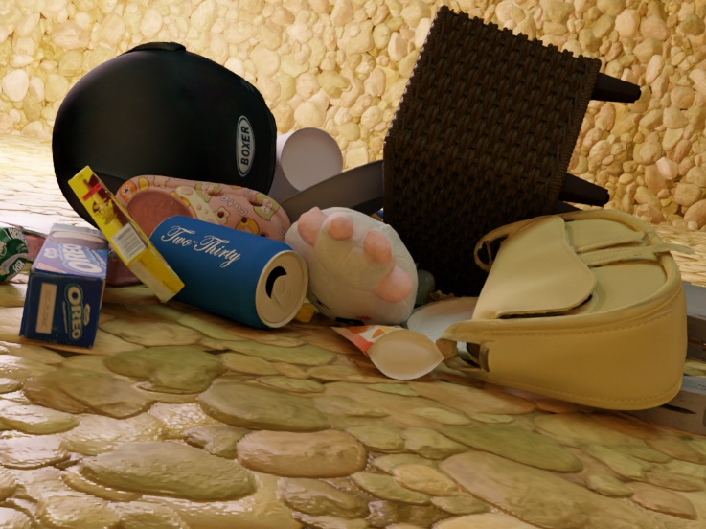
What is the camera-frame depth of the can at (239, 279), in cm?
80.1
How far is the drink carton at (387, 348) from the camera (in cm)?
73.6
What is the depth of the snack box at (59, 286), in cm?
73.7
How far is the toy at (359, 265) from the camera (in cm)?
79.1
